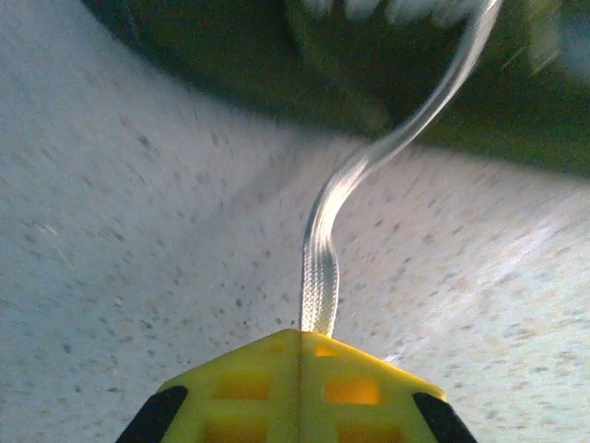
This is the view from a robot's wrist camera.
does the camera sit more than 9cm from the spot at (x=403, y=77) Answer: yes
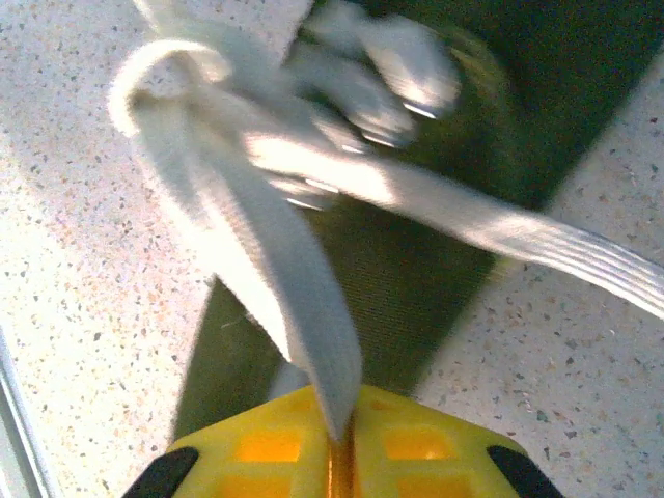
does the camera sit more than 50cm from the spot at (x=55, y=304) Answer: no
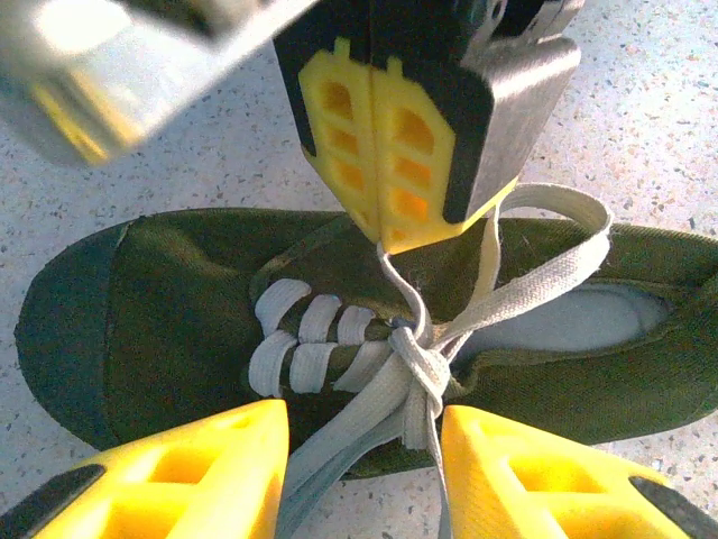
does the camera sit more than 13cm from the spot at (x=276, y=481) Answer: no
